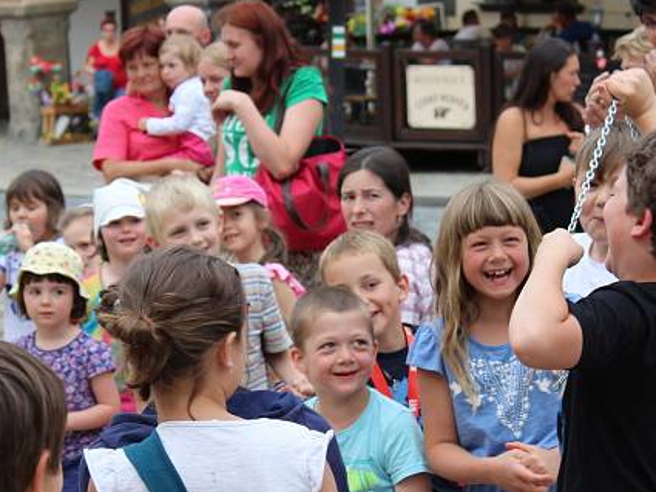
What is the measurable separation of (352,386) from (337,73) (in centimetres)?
1275

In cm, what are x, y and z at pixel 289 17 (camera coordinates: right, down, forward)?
(-40, -240, 2014)

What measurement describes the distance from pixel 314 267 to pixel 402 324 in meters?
1.50

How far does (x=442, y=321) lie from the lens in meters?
4.62

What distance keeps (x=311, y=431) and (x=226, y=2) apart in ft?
68.0

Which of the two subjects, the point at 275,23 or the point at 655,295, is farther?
the point at 275,23

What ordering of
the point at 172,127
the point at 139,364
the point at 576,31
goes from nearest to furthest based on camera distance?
1. the point at 139,364
2. the point at 172,127
3. the point at 576,31

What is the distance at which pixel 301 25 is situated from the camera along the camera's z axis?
20229 millimetres

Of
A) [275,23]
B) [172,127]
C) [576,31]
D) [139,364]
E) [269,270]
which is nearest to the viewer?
[139,364]

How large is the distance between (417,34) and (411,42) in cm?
63

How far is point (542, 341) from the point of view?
11.6ft

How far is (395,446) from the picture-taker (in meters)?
4.69

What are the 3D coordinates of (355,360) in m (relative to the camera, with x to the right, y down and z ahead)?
(0.07, 0.28, 4.75)

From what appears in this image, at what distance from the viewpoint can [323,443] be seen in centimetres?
333

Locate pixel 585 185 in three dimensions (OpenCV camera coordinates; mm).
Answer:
(608, -142, 4511)

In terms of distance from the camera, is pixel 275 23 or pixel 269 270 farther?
pixel 275 23

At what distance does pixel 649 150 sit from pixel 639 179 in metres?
0.06

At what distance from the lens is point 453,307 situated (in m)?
4.60

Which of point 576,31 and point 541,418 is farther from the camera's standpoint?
point 576,31

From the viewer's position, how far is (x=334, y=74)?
57.5ft

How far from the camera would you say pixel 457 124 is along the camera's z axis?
19.2 meters

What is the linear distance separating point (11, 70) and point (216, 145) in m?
18.4

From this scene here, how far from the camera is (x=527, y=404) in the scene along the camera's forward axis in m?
4.55
